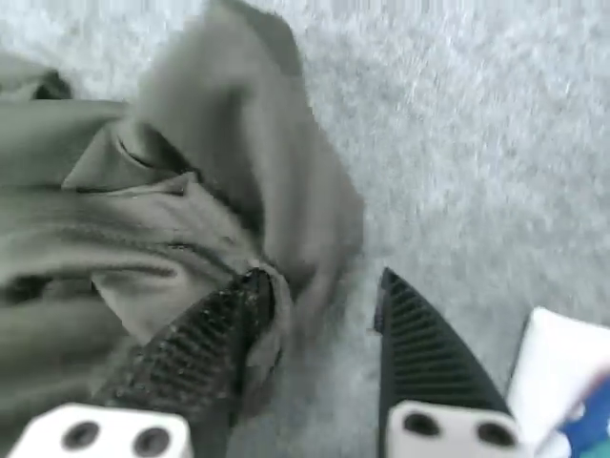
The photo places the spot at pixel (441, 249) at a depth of 168 millimetres.
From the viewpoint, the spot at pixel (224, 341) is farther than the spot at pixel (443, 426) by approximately 29 millimetres.
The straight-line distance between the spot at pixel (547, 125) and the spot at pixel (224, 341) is 142 millimetres.
